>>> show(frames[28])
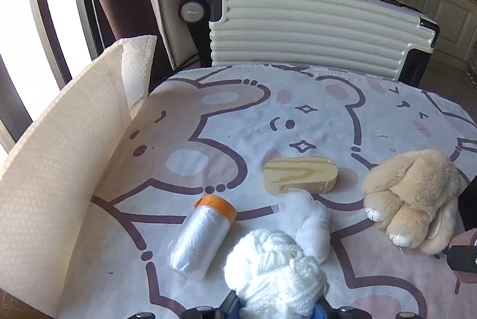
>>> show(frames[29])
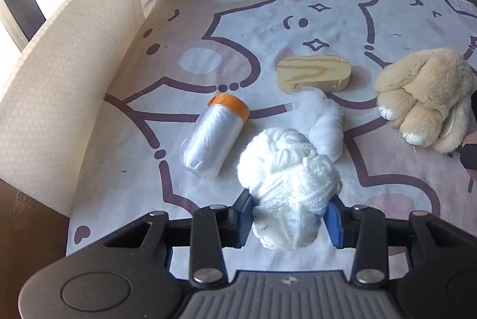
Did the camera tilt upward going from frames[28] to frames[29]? No.
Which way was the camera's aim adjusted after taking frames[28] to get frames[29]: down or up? Down.
